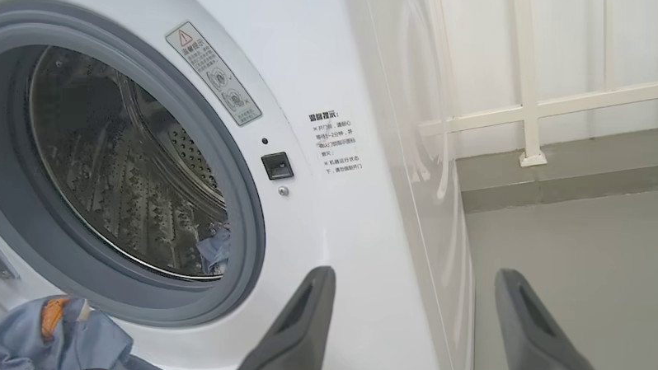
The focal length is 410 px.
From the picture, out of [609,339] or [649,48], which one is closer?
[609,339]

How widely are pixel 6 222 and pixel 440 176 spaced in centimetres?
47.3

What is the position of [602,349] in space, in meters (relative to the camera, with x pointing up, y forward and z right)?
(-0.242, 0.518, 0.398)

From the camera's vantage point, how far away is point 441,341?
14.45 inches

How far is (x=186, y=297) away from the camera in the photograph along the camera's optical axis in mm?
449

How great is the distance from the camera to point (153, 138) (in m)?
0.768

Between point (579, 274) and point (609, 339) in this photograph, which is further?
point (579, 274)

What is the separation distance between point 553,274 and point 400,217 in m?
0.554

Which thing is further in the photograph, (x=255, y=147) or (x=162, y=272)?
(x=162, y=272)

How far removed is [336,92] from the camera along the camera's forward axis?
0.267 metres

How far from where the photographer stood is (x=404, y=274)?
31.0 cm

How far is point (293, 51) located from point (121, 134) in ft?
1.739

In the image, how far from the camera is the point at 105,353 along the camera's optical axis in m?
0.303

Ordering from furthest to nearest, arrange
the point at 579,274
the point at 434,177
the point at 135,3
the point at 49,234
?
the point at 579,274 > the point at 49,234 > the point at 434,177 > the point at 135,3

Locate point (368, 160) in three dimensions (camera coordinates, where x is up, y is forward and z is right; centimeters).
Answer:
(1.7, 28.0, 2.7)

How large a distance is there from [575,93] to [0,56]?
3.145 feet

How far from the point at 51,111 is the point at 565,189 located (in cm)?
92.9

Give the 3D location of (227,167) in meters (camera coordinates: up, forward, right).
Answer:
(0.013, 0.345, -0.079)

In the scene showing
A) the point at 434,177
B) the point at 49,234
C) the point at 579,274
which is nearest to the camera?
the point at 434,177

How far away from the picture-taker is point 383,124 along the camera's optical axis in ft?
0.922

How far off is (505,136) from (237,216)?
2.641 feet

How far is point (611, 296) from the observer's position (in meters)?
0.594

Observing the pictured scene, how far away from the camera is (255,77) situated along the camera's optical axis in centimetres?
29.7
